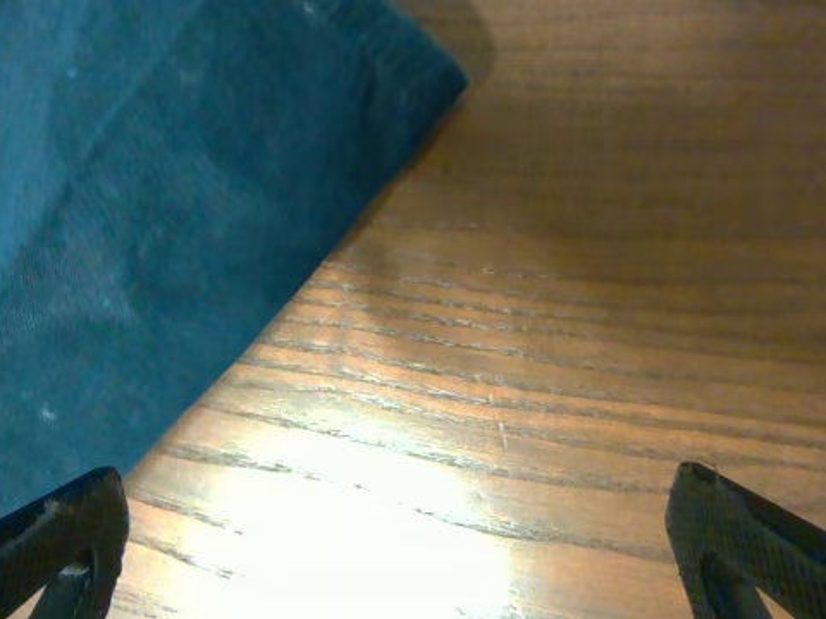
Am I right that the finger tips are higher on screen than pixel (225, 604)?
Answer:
Yes.
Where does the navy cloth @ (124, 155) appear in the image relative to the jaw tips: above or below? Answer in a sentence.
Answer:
The navy cloth @ (124, 155) appears above the jaw tips in the image.
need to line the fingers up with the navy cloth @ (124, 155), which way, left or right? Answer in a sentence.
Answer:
The lateral correction needed for the navy cloth is to the left.
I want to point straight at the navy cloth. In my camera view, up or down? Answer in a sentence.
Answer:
In the wrist camera frame, the gripper points at the navy cloth by going up.
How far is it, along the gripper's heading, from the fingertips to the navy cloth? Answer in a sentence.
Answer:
Along the gripper's pointing direction, the navy cloth lies ahead of the fingertips by 10.1 cm.
